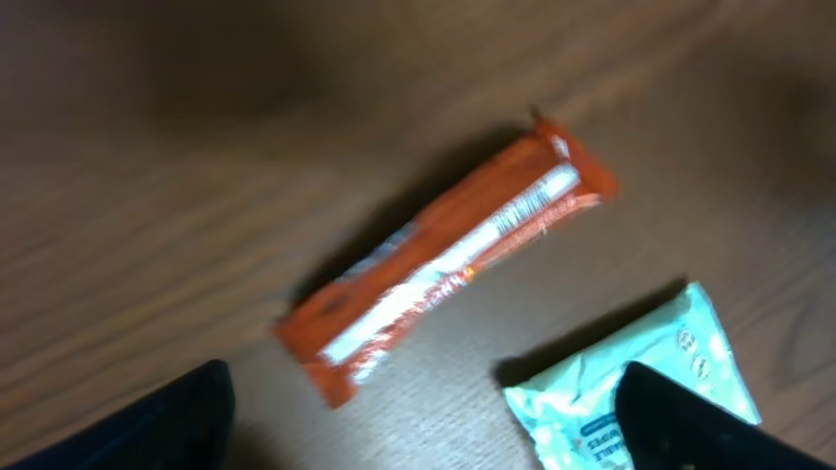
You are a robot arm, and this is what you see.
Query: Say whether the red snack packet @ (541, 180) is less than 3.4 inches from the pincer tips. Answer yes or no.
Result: No
